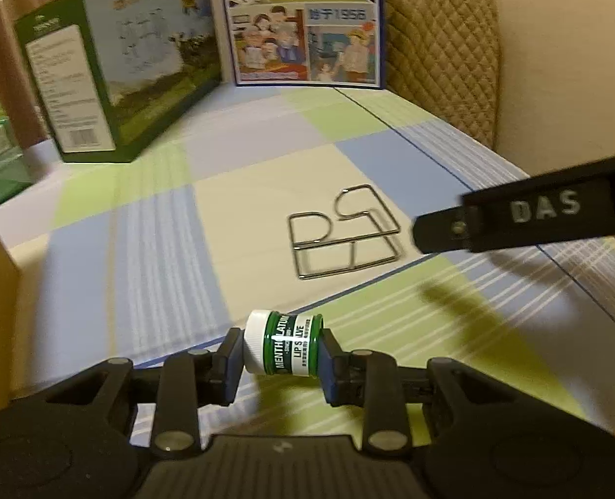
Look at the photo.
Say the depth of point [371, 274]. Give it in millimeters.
approx. 235 millimeters
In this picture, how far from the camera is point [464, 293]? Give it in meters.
approx. 0.218 meters
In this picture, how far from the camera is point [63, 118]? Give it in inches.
approx. 13.3 inches
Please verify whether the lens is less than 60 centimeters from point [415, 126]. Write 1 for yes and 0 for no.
1
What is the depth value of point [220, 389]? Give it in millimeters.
approx. 102 millimeters
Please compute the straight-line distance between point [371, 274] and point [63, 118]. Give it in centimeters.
approx. 37.8 centimeters
